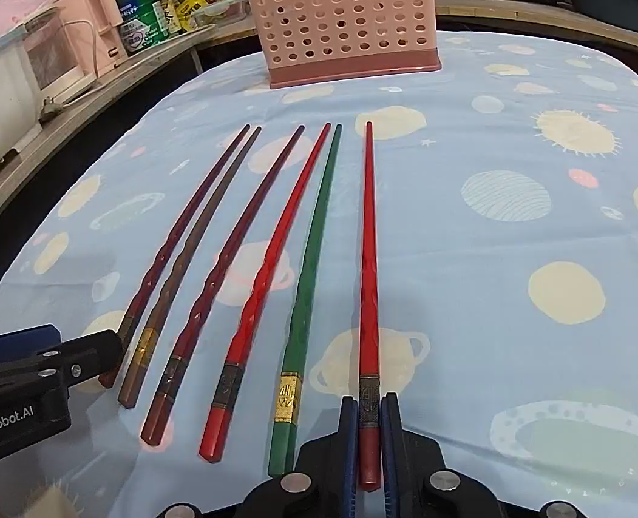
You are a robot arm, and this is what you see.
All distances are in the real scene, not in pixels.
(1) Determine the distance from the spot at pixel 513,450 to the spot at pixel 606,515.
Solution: Roughly 4.2 cm.
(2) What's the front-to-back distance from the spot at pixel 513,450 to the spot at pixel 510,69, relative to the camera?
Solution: Roughly 22.5 cm.
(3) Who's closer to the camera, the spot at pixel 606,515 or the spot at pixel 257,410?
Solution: The spot at pixel 606,515.
